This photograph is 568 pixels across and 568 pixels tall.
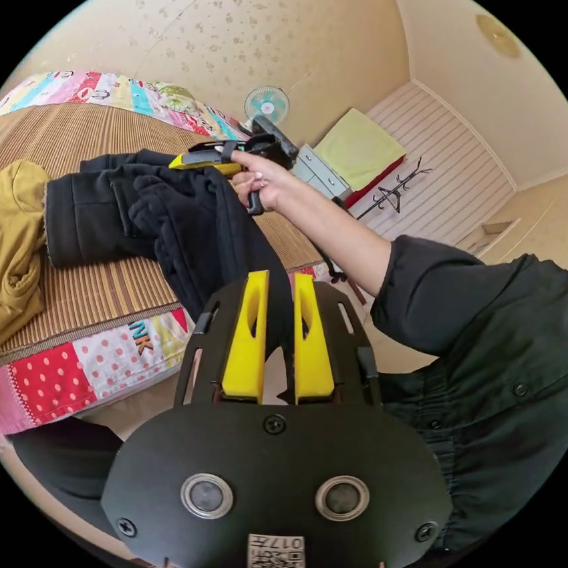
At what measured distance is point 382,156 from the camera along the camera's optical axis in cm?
203.6

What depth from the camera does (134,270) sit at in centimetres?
32.4

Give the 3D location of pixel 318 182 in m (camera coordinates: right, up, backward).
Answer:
(0.497, 1.456, -2.463)

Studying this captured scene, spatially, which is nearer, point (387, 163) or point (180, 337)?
point (180, 337)

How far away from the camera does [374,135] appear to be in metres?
1.973

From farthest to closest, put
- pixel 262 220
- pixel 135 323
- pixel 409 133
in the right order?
pixel 409 133, pixel 262 220, pixel 135 323

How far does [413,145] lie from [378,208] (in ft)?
3.965

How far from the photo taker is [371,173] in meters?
2.208

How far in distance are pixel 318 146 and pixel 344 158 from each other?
0.466m

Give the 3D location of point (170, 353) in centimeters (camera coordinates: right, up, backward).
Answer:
(-23.9, -14.9, -34.3)

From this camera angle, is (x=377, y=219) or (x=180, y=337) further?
(x=377, y=219)

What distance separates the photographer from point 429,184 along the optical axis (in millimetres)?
2041

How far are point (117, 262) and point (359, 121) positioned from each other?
3189mm

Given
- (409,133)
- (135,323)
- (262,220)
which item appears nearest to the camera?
(135,323)

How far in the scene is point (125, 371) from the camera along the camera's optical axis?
0.250 metres

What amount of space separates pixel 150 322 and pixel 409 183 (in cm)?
323.6

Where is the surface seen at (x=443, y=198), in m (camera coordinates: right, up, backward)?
(2.342, 1.239, -1.990)

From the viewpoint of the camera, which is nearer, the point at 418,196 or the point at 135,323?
the point at 135,323

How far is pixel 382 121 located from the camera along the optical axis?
204.8 centimetres

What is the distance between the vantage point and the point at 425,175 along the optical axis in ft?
6.632

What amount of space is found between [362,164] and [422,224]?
1258 millimetres

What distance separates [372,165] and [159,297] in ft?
9.503

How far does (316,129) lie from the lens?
2.189 m
